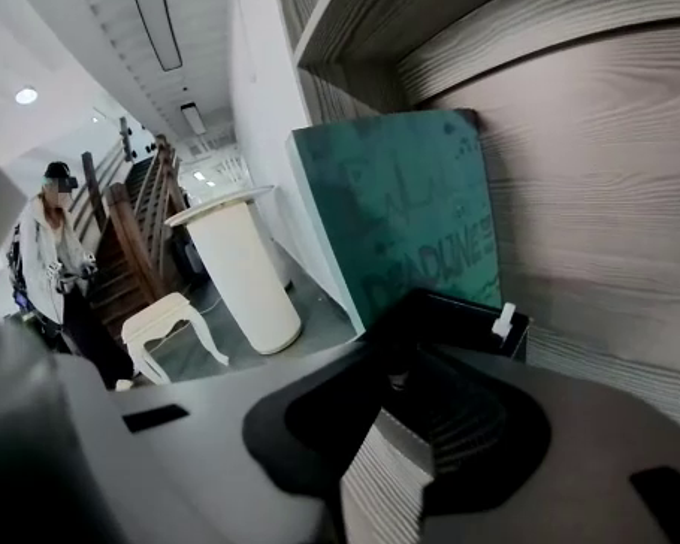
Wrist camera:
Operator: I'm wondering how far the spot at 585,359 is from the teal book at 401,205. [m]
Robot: Around 0.260m, point to point.
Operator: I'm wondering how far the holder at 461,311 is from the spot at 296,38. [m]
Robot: Around 0.269m, point to point.
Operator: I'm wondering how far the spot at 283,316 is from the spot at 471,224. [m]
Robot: Around 1.163m, point to point.
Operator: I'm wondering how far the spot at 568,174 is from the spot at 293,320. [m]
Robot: Around 1.295m, point to point.
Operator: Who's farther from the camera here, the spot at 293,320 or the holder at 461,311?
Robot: That's the spot at 293,320.
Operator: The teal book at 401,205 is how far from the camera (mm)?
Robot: The camera is 149mm from the teal book at 401,205.
